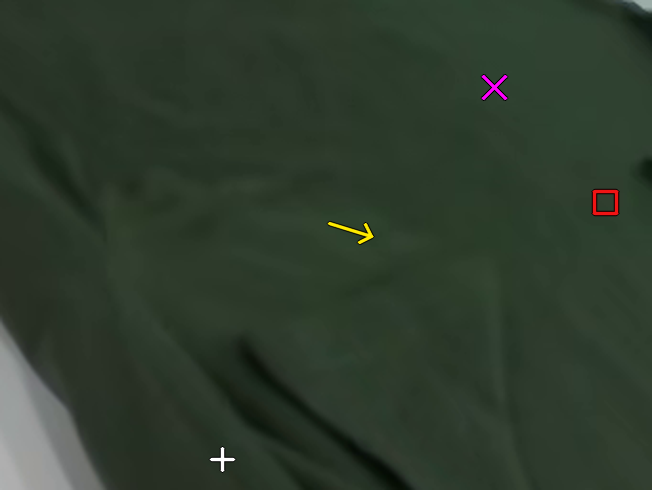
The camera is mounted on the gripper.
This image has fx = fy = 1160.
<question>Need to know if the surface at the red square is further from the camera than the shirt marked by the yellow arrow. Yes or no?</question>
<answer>yes</answer>
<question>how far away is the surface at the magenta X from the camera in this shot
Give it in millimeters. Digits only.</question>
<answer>527</answer>
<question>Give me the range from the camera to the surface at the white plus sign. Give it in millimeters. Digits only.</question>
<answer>276</answer>
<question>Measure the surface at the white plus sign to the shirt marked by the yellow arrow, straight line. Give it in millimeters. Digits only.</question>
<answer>129</answer>
